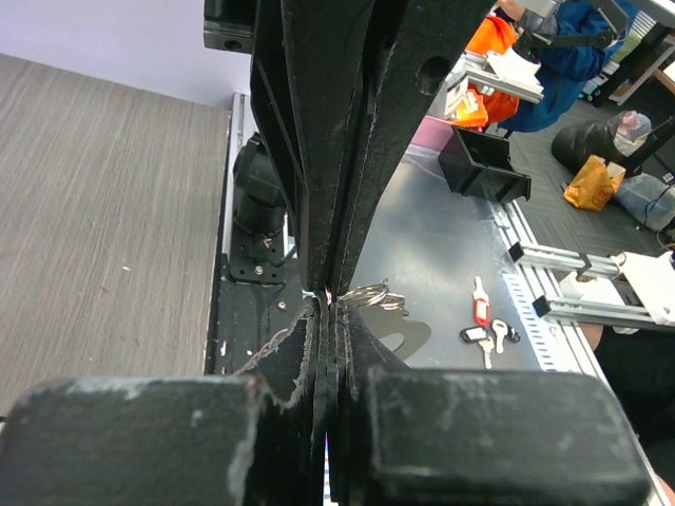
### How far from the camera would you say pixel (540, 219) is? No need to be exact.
253cm

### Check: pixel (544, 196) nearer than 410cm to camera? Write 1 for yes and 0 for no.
1

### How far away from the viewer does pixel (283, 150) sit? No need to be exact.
15cm

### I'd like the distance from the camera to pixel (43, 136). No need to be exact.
54cm

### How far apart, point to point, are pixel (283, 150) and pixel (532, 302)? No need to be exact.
65cm

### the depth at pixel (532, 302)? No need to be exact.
68cm

